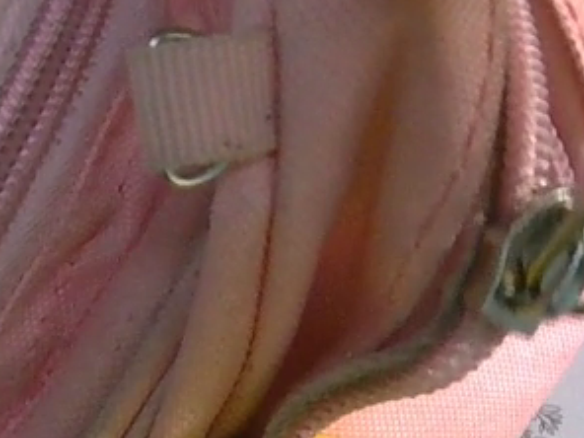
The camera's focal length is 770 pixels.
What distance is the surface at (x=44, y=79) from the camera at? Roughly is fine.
Roughly 0.08 m
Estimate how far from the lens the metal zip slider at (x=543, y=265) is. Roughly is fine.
Roughly 0.07 m
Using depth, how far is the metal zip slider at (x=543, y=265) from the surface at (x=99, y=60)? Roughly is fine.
Roughly 0.05 m
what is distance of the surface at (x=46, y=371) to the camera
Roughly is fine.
Roughly 0.09 m
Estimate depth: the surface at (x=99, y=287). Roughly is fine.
Roughly 0.09 m
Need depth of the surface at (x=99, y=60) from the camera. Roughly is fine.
Roughly 0.08 m
